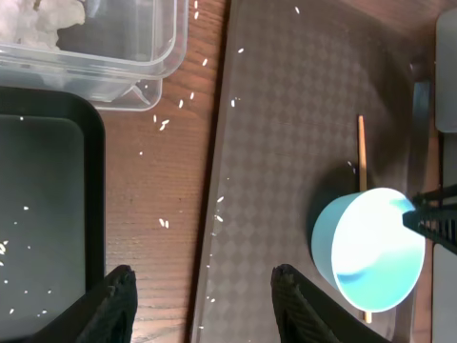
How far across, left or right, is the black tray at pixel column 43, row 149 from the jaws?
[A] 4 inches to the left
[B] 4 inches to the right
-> [A]
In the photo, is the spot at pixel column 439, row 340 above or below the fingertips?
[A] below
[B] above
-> [A]
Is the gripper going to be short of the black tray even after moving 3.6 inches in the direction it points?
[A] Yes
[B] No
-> [A]
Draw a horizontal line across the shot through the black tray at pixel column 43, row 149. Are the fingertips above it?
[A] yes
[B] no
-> [B]
